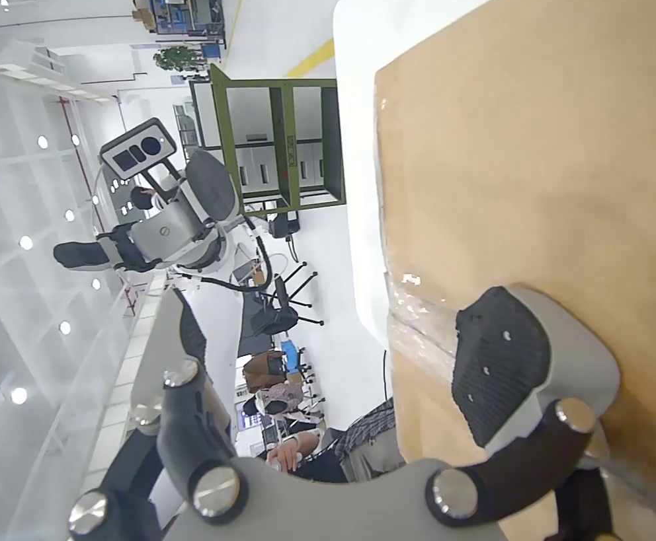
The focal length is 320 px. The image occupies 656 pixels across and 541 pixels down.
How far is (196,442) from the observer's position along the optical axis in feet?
0.218

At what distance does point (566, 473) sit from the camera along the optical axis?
0.179ft

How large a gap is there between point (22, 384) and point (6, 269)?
4.784 ft

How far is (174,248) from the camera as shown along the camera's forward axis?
30.2 cm

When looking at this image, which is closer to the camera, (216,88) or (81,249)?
(81,249)

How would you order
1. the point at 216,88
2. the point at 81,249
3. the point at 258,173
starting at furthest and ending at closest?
the point at 258,173
the point at 216,88
the point at 81,249

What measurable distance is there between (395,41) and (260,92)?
1514 mm

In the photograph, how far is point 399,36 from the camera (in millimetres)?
334

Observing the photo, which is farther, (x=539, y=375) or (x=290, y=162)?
(x=290, y=162)

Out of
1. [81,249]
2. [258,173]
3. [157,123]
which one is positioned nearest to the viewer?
[81,249]

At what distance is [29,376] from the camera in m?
4.012

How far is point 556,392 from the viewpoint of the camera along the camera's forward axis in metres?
0.066

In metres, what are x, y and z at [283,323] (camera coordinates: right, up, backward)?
(-0.509, -0.596, -3.510)

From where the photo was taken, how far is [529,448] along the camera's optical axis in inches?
2.24

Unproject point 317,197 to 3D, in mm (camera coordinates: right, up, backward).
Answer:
(-76, 464, -2043)

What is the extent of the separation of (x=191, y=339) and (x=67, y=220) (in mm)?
6731

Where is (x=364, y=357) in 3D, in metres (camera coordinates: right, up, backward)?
(0.283, -0.717, -2.523)

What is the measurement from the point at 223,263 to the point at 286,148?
1.472m

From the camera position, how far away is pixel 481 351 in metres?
0.091

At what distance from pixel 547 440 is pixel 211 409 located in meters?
0.077

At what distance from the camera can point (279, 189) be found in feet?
6.654

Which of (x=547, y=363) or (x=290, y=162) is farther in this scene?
(x=290, y=162)

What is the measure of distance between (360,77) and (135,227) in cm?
34.0
